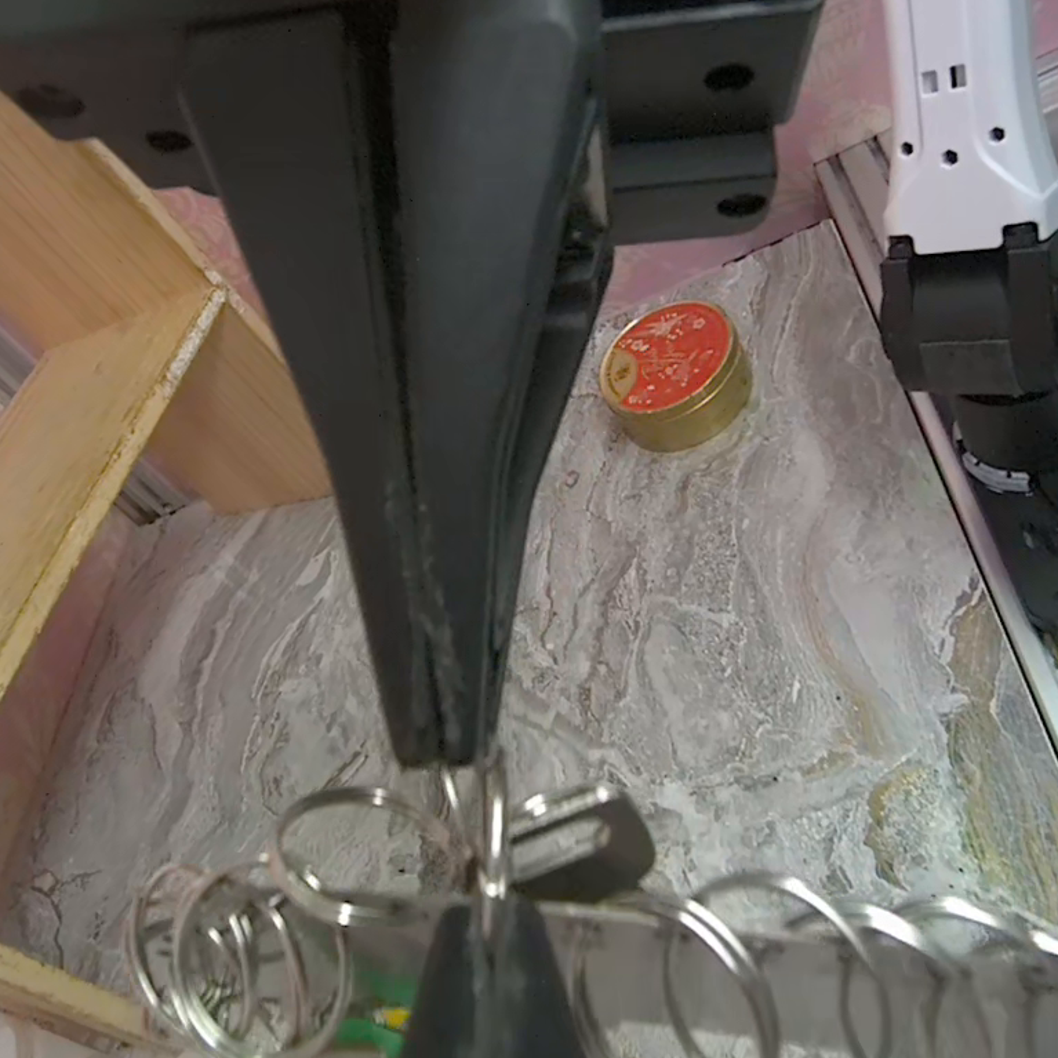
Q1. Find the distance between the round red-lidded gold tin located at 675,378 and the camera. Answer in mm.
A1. Roughly 625 mm.

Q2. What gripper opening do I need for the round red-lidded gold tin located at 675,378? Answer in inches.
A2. Roughly 3.7 in.

